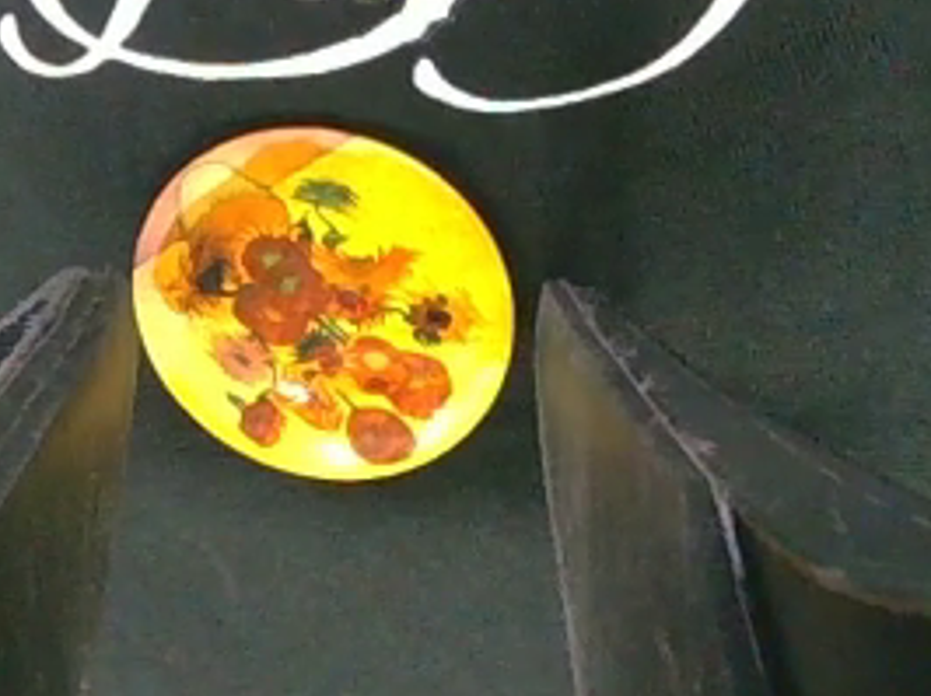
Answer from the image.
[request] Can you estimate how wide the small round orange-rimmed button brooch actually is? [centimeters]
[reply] approx. 4.3 cm
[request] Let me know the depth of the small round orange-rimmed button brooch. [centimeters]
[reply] approx. 15.0 cm
